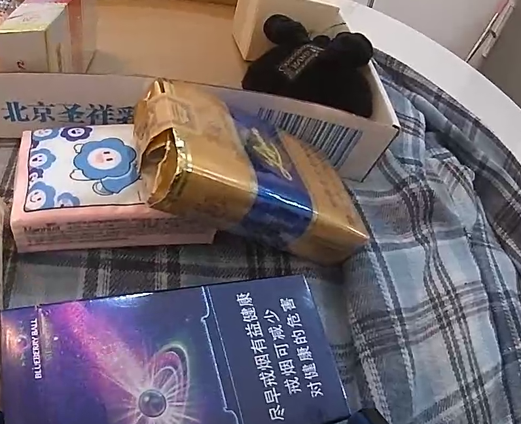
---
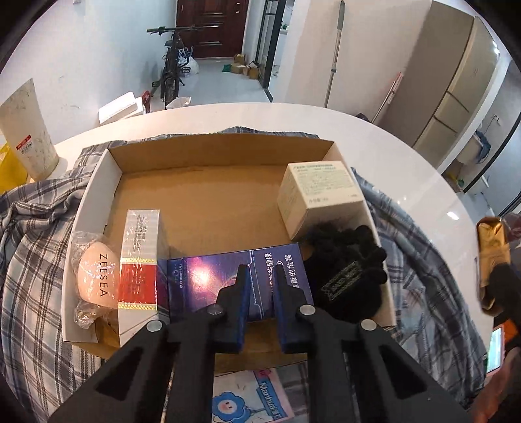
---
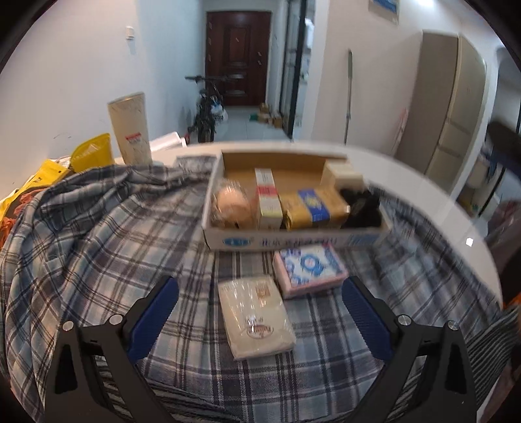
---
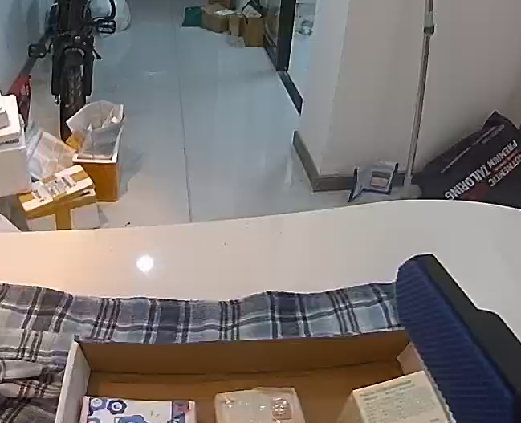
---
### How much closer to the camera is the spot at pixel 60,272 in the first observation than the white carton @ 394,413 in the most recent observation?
14.8 centimeters

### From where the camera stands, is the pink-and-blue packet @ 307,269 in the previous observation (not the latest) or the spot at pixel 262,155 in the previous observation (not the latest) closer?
the pink-and-blue packet @ 307,269 in the previous observation (not the latest)

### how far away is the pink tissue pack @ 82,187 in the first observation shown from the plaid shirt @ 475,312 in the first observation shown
about 17.5 centimeters

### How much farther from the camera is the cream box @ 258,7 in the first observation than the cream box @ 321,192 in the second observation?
7.8 centimeters

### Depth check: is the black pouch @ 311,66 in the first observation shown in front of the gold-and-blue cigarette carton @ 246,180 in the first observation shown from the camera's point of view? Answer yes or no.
no

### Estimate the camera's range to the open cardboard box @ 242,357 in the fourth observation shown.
about 33.1 centimeters

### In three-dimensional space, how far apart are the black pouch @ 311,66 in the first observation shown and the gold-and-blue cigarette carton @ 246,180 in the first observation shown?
about 9.6 centimeters

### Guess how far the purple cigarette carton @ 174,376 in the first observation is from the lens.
about 9.5 centimeters

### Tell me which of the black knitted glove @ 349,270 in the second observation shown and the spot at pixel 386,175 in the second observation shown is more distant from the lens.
the spot at pixel 386,175 in the second observation shown

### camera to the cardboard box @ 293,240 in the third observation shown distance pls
about 22.4 centimeters

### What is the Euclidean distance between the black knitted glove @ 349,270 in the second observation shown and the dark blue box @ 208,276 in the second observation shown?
about 8.8 centimeters

